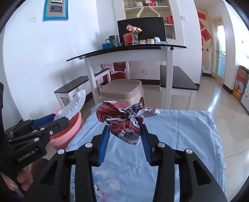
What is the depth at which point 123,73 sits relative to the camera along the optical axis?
1779 millimetres

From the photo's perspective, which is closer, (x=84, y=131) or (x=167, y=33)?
(x=84, y=131)

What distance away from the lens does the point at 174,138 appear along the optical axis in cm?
25.8

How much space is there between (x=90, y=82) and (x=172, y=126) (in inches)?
27.73

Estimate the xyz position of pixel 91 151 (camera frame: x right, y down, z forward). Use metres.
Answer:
(-0.029, 0.042, 0.070)

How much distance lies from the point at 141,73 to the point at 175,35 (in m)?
1.029

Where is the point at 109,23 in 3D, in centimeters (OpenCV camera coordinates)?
(-30.5, -157.6, 139.7)

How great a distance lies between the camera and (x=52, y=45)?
0.752 metres

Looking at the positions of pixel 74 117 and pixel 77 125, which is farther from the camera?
pixel 74 117

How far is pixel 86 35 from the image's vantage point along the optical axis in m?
1.264

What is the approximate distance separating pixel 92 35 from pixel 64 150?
1.939 metres

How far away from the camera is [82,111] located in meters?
1.348

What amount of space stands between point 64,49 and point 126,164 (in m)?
1.390

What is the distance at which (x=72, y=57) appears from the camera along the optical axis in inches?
43.85

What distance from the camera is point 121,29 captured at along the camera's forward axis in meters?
1.200

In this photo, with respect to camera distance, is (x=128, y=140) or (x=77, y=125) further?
(x=77, y=125)

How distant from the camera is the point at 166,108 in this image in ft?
2.251
